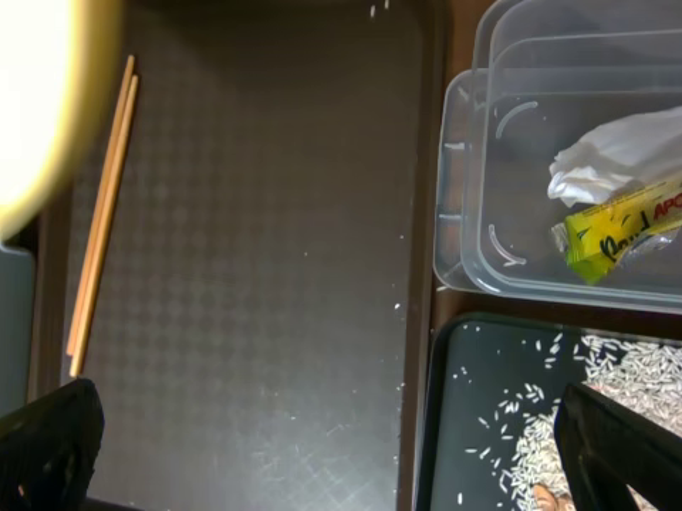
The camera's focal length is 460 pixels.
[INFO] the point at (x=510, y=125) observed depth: 29.2 cm.
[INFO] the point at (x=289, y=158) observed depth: 32.4 cm.
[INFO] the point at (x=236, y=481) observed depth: 32.5 cm.
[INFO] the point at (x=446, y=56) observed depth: 30.2 cm.
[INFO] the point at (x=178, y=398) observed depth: 33.7 cm.
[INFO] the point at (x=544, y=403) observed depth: 28.4 cm.
